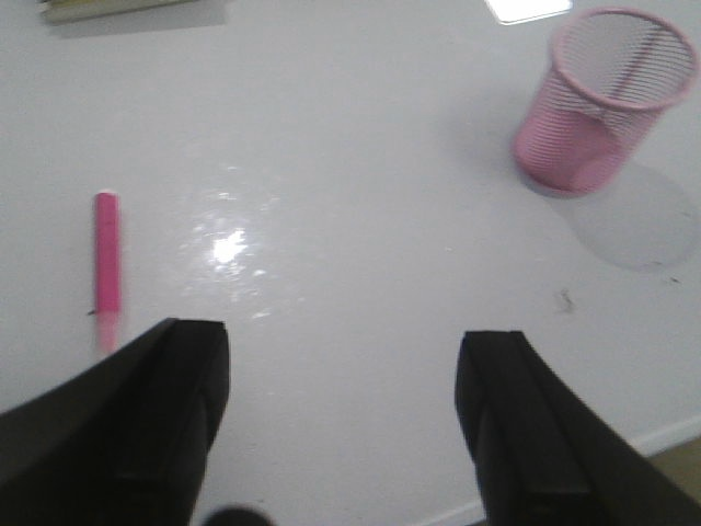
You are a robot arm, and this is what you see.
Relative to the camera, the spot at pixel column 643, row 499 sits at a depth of 0.068 meters.
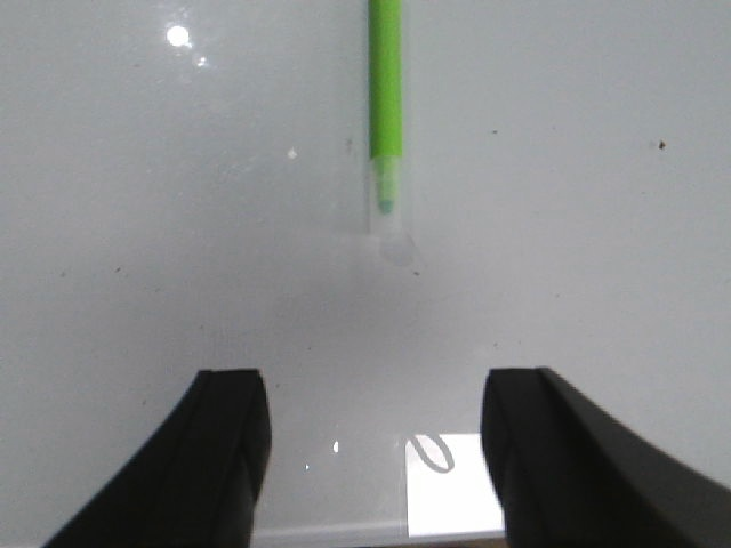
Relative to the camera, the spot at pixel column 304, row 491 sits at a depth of 0.252 meters.
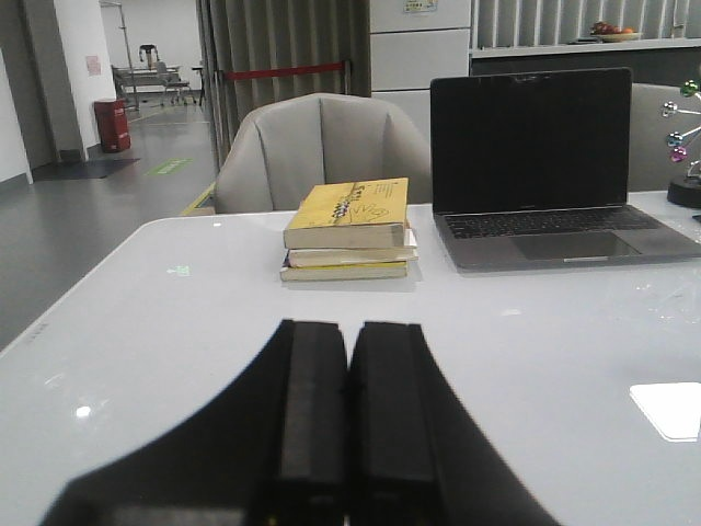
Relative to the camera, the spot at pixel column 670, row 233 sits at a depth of 0.716 meters.
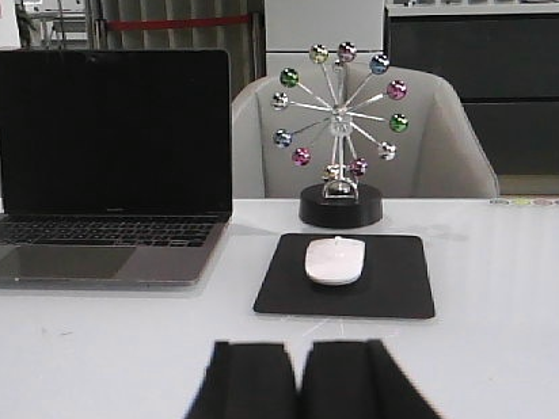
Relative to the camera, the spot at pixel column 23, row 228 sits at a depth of 0.823 meters.
